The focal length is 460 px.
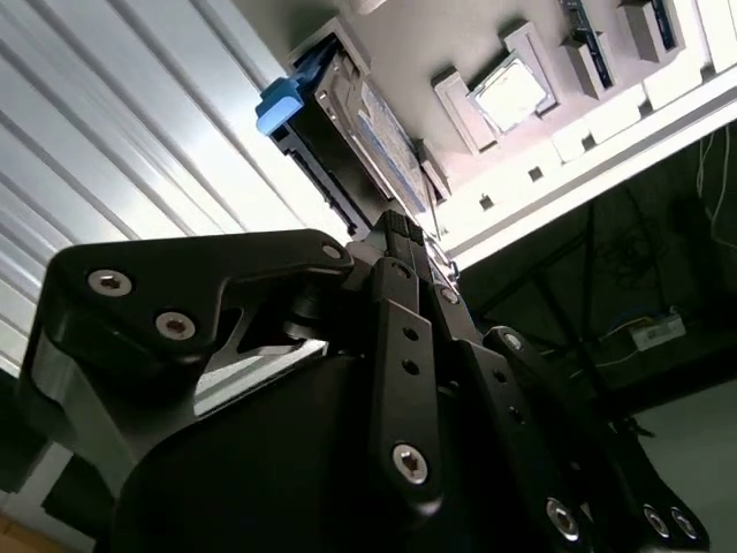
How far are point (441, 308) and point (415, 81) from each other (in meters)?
0.211

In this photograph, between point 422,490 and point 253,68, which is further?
point 253,68

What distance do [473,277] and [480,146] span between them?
3.440 ft

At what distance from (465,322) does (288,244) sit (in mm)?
51

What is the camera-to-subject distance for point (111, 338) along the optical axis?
66 mm

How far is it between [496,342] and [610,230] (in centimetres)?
132.2

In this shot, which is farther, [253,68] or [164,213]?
[164,213]

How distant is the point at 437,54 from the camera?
0.913ft

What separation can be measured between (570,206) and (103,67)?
13.24 inches

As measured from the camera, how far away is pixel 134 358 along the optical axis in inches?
2.61

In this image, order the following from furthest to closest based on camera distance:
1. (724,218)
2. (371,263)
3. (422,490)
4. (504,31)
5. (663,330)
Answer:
(663,330)
(724,218)
(504,31)
(371,263)
(422,490)

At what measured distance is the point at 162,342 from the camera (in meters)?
0.068

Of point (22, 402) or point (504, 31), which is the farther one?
point (504, 31)

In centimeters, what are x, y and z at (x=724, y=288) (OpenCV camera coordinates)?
(109.4, 4.3, 137.6)

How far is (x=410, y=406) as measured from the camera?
7.5 centimetres

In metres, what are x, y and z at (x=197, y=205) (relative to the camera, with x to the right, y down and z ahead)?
(-0.127, -0.052, 0.341)

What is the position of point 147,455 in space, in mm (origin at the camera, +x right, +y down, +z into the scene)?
(-28, 23, 58)

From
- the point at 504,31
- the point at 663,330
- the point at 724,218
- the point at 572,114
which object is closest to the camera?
the point at 504,31

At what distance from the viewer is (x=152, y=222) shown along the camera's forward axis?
1.145 feet

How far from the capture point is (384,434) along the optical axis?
0.067 meters

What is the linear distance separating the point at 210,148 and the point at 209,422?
289 millimetres

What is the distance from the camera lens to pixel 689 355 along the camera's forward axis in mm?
1525

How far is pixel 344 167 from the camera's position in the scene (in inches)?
6.46
